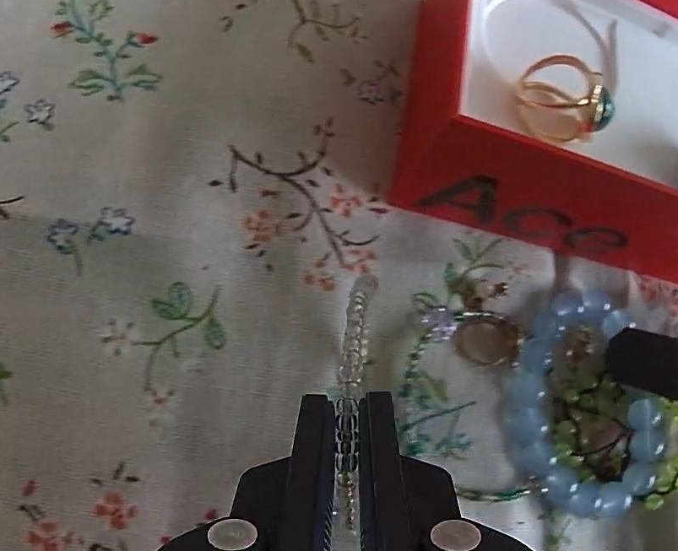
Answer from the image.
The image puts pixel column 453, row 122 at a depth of 0.148 meters.
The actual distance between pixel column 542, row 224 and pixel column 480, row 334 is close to 0.040 meters.
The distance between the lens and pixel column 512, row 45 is 0.186 meters.
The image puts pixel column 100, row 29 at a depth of 0.179 meters.
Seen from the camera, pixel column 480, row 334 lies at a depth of 0.190 meters.
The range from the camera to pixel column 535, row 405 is 0.188 meters.
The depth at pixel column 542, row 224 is 0.189 meters.
